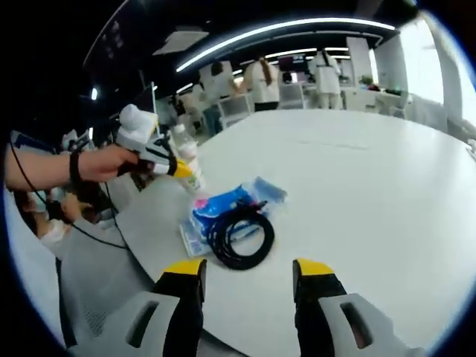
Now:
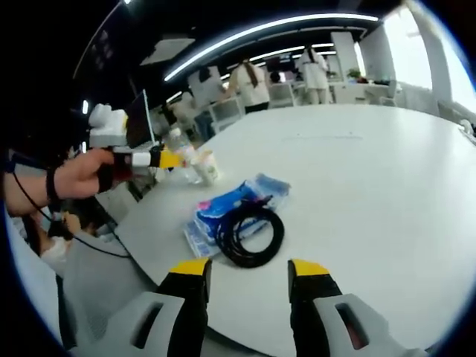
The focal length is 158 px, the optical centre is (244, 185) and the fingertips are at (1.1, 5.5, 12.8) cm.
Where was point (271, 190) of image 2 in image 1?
[266, 195]
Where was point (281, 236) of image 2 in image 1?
[271, 241]
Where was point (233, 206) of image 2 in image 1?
[228, 207]
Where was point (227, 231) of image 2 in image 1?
[220, 232]
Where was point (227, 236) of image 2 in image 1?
[220, 236]
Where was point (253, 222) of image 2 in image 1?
[246, 226]
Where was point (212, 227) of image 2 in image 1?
[206, 226]
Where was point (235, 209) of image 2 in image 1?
[230, 210]
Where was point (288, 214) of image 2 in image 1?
[281, 220]
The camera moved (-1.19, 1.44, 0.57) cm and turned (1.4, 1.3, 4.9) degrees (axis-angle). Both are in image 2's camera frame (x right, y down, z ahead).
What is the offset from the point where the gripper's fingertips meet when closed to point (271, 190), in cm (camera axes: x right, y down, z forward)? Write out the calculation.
Same point in image 1: (266, 195)
Lens distortion: small
With the camera's turn undone = (266, 195) rotated by (-1.4, -1.3, -4.9) degrees = (263, 197)
Shift in x = 263 − 271 = -8 px, too small to triangulate
Estimated depth ≈ 31.2 cm
Right of the camera ≈ 5.2 cm
Down from the camera ≈ 0.9 cm
Offset = (right, down, depth) − fingertips = (5.2, 0.9, 31.2) − (1.1, 5.5, 12.8) = (4.1, -4.6, 18.4) cm
Between the fingers? no
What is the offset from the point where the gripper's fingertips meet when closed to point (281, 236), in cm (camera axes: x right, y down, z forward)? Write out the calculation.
Same point in image 1: (271, 241)
Lens distortion: small
With the camera's turn undone = (271, 241) rotated by (-1.4, -1.3, -4.9) degrees = (272, 243)
Shift in x = 272 − 281 = -9 px, too small to triangulate
Estimated depth ≈ 22.0 cm
Right of the camera ≈ 5.4 cm
Down from the camera ≈ 7.5 cm
Offset = (right, down, depth) − fingertips = (5.4, 7.5, 22.0) − (1.1, 5.5, 12.8) = (4.3, 2.0, 9.2) cm
Between the fingers? no
